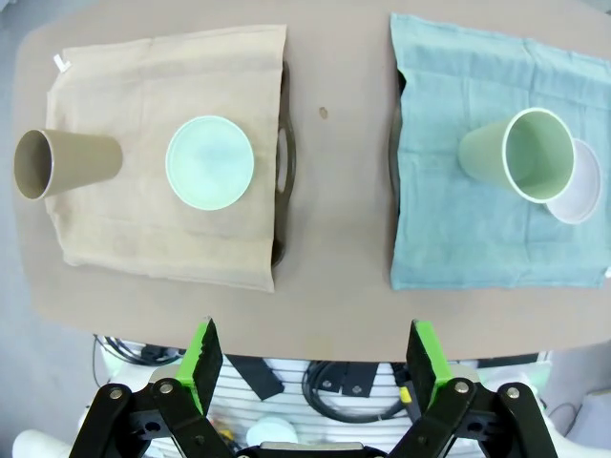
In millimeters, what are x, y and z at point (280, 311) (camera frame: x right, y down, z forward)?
(-39, 112, 492)

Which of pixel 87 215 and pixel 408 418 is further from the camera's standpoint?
pixel 408 418

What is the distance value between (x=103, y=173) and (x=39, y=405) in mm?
2581

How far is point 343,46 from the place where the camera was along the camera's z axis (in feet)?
1.333

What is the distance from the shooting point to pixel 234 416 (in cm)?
71.8

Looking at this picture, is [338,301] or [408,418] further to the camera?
[408,418]

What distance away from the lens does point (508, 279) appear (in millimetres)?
433

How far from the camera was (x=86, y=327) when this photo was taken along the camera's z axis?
0.541 metres

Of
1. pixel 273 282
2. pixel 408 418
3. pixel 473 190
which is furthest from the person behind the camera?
pixel 408 418

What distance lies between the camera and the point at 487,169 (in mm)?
311

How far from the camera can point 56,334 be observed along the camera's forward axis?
1585mm

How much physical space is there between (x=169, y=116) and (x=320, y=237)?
10.63 inches

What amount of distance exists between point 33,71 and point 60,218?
29.4cm

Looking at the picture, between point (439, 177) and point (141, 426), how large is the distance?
16.75 inches

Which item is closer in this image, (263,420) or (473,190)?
(473,190)

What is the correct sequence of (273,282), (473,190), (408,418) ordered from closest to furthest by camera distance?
(473,190)
(273,282)
(408,418)

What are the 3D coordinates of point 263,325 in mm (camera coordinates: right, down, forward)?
(-64, 136, 499)

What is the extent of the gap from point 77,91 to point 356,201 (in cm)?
47.1

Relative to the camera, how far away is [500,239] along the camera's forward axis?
428mm

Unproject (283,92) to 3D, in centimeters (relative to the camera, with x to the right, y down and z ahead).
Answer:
(-3.1, -18.0, 41.3)

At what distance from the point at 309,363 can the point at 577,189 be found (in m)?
0.576

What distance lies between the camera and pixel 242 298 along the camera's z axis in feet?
1.619

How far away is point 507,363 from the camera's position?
62.2 cm
